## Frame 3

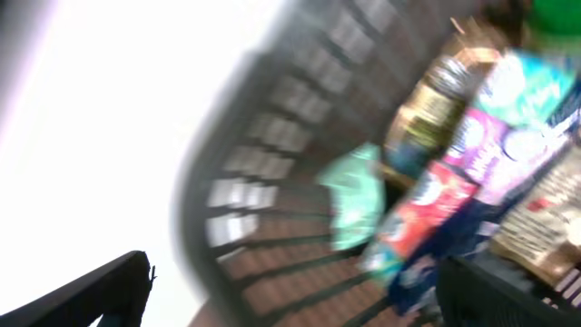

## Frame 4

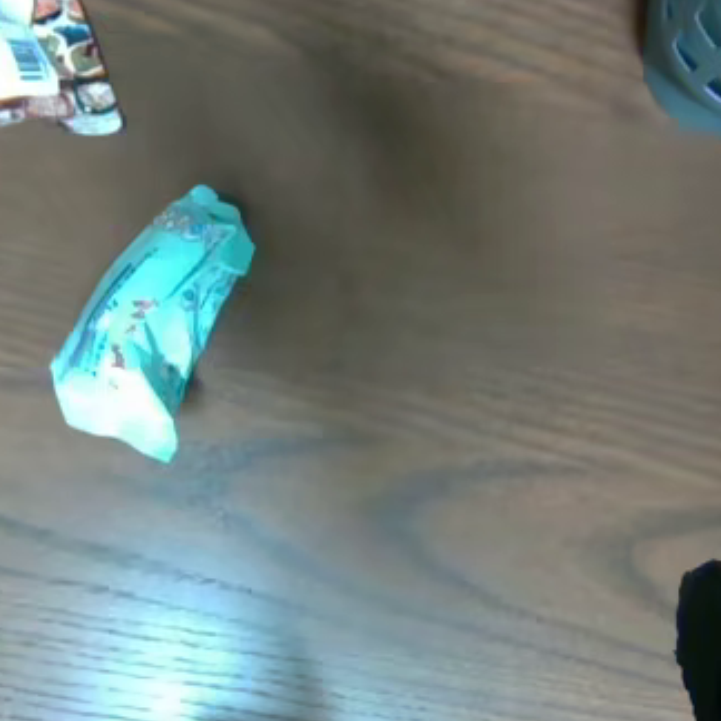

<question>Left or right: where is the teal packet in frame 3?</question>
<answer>right</answer>
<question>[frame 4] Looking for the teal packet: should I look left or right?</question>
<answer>left</answer>
